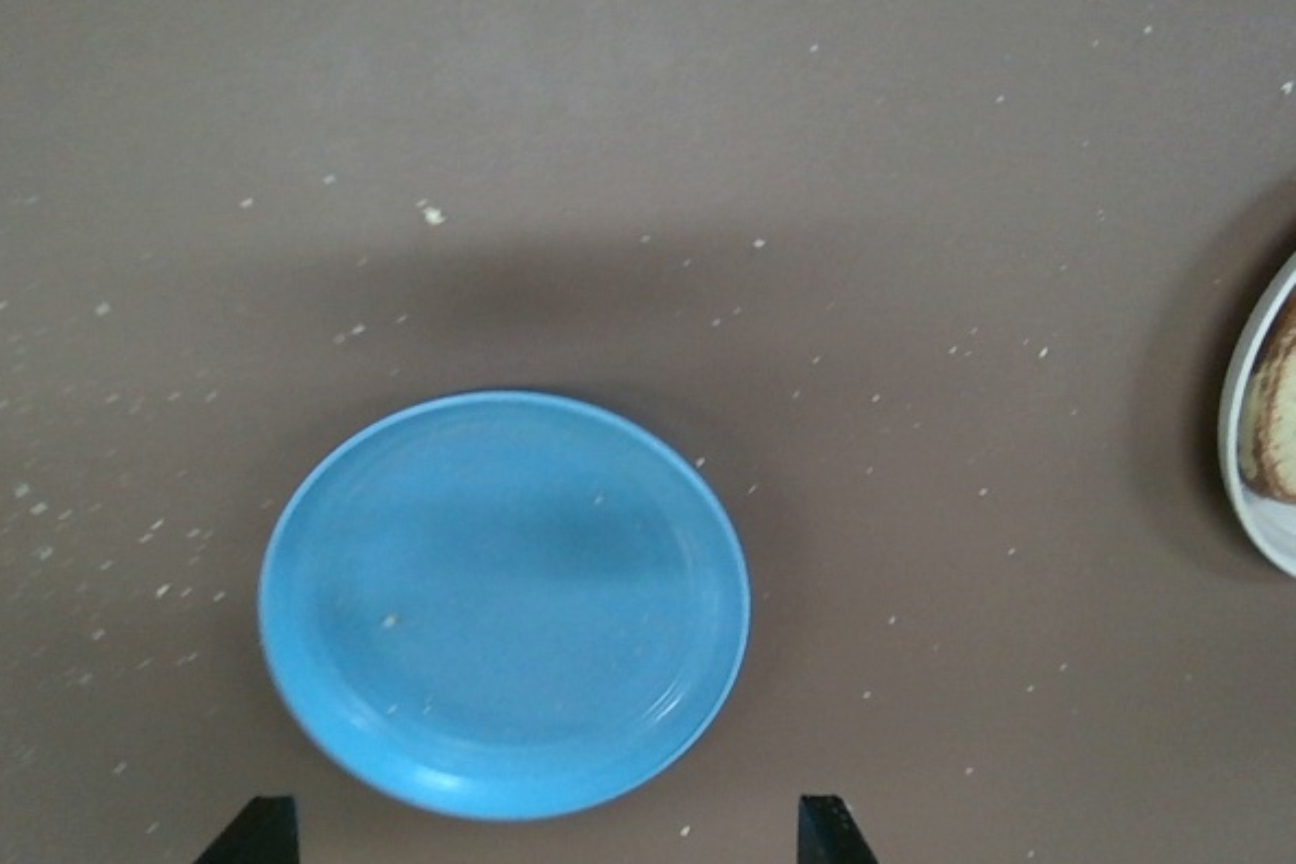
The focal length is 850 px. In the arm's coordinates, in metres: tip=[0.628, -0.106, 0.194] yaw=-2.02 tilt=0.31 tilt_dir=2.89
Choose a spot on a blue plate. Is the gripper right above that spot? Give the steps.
Blue plate: at (502, 588)
Spot straight below the gripper: (547, 470)
Gap right in the picture ≈ -0.021 m
Gap up in the picture ≈ -0.052 m
Picture right, in the arm's axes = (cos(yaw), sin(yaw)) = (cos(-2.02), sin(-2.02)) = (-0.434, -0.901)
Picture up, in the arm's axes = (-sin(yaw), cos(yaw)) = (0.901, -0.434)
Move = gap right × picture right + gap up × picture up = -0.021 × (-0.434, -0.901) + (-0.052) × (0.901, -0.434) = (-0.038, 0.041) m
New position = tip + move = (0.628, -0.106) + (-0.038, 0.041) = (0.590, -0.065) m
Distance to move = √((-0.038)² + 0.041²) = 0.056 m
Lined up (within 0.02 m)? 0.056 ≥ 0.02, so no
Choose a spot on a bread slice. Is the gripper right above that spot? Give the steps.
Bread slice: at (1260, 461)
Spot straight below the gripper: (547, 470)
Gap right in the picture ≈ 0.301 m
Gap up in the picture ≈ -0.009 m
Picture right, in the arm's axes = (cos(yaw), sin(yaw)) = (cos(-2.02), sin(-2.02)) = (-0.434, -0.901)
Picture up, in the arm's axes = (-sin(yaw), cos(yaw)) = (0.901, -0.434)
Move = gap right × picture right + gap up × picture up = 0.301 × (-0.434, -0.901) + (-0.009) × (0.901, -0.434) = (-0.139, -0.267) m
New position = tip + move = (0.628, -0.106) + (-0.139, -0.267) = (0.489, -0.373) m
Distance to move = √((-0.139)² + (-0.267)²) = 0.301 m
Lined up (within 0.02 m)? 0.301 ≥ 0.02, so no
